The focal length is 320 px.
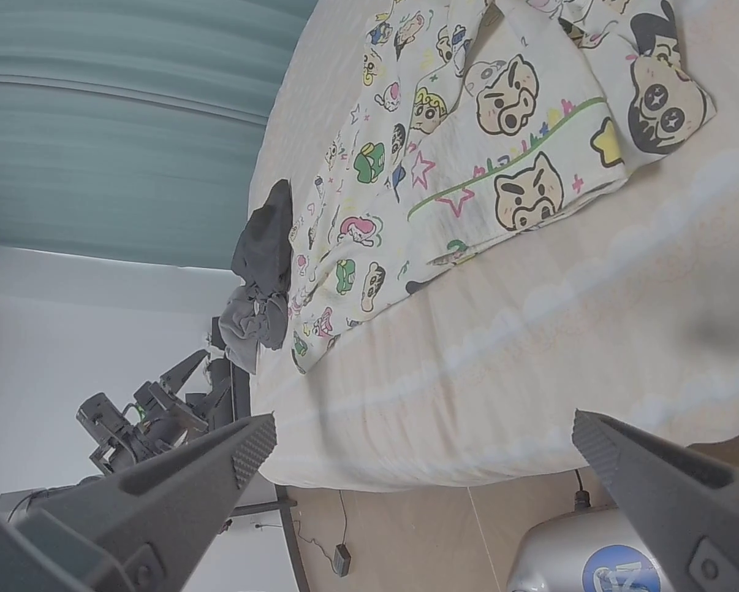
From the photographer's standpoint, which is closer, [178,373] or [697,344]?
[697,344]

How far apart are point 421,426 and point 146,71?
1.986 meters

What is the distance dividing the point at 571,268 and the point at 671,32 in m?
0.129

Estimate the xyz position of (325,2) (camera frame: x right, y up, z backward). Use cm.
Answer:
(-17.3, 91.0, -75.7)

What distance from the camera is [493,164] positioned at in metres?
0.169

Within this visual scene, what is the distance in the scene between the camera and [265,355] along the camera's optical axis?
906 mm

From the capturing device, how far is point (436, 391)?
0.802 feet

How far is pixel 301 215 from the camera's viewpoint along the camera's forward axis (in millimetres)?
605

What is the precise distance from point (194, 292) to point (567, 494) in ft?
9.507

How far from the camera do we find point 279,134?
103.4 cm

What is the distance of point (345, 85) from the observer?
0.473 m

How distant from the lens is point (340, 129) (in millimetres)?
468

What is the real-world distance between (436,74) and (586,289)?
0.724 ft

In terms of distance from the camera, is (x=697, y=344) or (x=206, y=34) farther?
(x=206, y=34)

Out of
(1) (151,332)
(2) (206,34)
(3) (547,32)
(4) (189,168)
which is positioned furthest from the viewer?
(1) (151,332)

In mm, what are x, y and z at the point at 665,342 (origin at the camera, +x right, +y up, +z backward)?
(130, -24, -104)

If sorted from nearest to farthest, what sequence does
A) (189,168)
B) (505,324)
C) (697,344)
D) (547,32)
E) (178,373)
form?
(697,344), (547,32), (505,324), (178,373), (189,168)

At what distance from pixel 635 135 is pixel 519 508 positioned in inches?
32.07

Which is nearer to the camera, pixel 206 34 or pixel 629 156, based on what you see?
pixel 629 156

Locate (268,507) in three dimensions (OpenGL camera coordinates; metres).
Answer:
(-0.842, -1.684, -2.293)

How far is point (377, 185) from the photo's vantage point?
349mm

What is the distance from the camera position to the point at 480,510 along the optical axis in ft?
2.414

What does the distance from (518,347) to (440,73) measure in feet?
0.761
